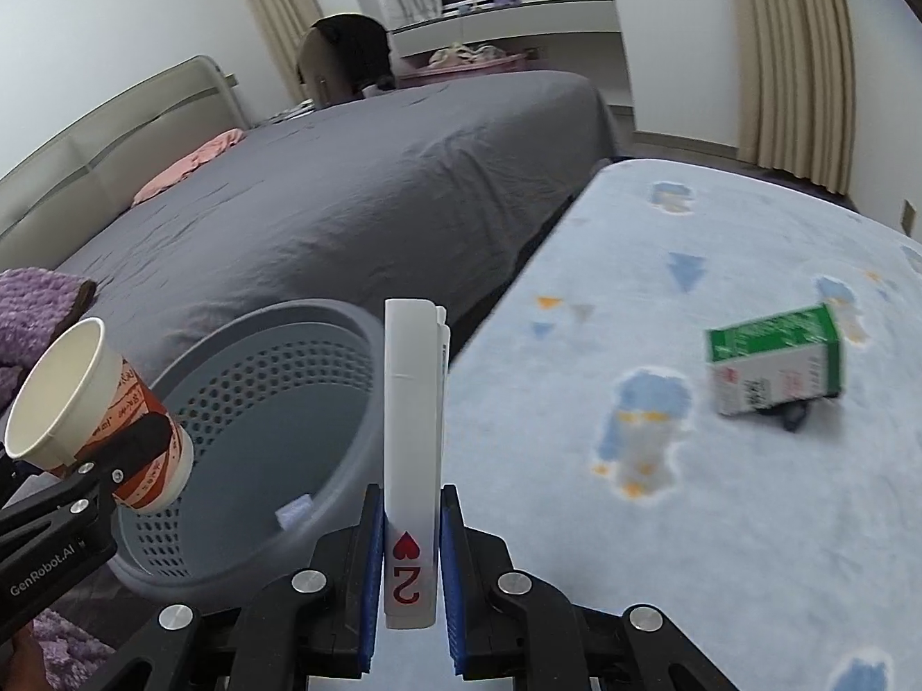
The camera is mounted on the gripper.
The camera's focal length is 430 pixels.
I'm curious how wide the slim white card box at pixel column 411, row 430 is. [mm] roughly 15 mm
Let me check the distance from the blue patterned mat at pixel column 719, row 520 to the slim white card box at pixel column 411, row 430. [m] roughly 0.162 m
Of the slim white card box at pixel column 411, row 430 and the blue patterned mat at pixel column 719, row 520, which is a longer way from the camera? the blue patterned mat
